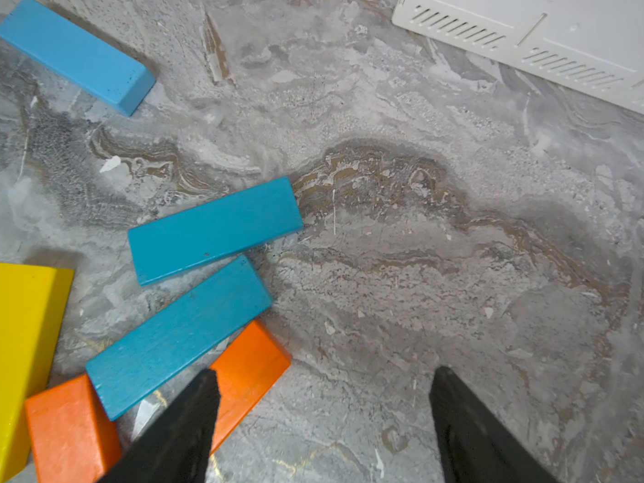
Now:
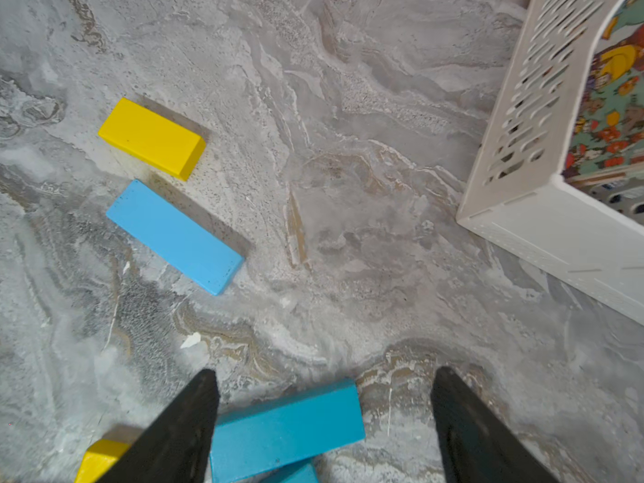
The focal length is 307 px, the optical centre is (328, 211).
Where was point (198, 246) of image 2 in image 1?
[101, 60]
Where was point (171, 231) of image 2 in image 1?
[70, 48]
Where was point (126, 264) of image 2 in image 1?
[33, 98]
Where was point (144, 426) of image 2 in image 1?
[68, 248]
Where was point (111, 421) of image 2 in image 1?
[31, 248]
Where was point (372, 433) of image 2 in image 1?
[316, 233]
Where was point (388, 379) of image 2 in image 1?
[330, 181]
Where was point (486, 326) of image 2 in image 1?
[435, 121]
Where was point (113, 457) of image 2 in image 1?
[25, 263]
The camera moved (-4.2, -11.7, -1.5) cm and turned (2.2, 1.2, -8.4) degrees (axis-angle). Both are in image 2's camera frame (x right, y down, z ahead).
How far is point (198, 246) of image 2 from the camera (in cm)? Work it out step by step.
In image 1: (101, 60)
Lens distortion: small, but non-square pixels can throw off triangulation
Depth by eye ≈ 19.7 cm
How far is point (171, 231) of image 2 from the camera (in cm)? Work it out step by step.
In image 1: (70, 48)
Lens distortion: small, but non-square pixels can throw off triangulation
Depth by eye ≈ 19.7 cm
